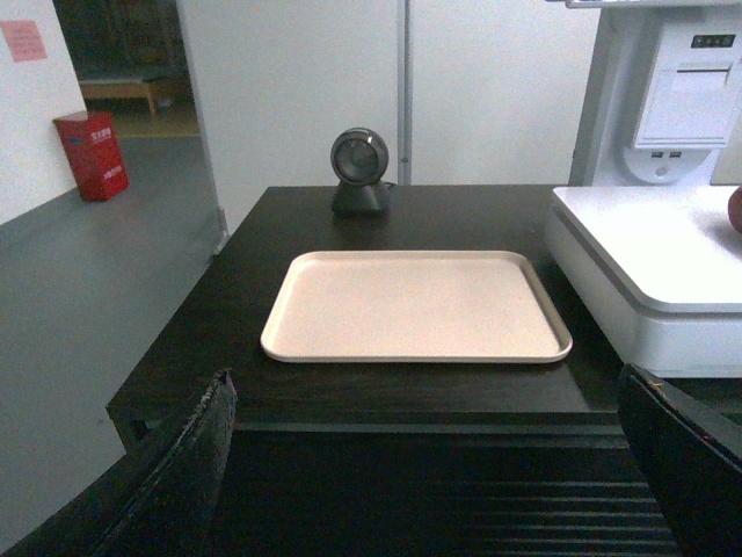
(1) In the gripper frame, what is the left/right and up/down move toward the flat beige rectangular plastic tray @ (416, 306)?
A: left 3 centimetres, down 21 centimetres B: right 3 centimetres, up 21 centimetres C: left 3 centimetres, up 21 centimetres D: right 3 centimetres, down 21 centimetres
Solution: D: right 3 centimetres, down 21 centimetres
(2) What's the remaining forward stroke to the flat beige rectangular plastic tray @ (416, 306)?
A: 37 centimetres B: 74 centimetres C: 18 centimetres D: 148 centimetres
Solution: A: 37 centimetres
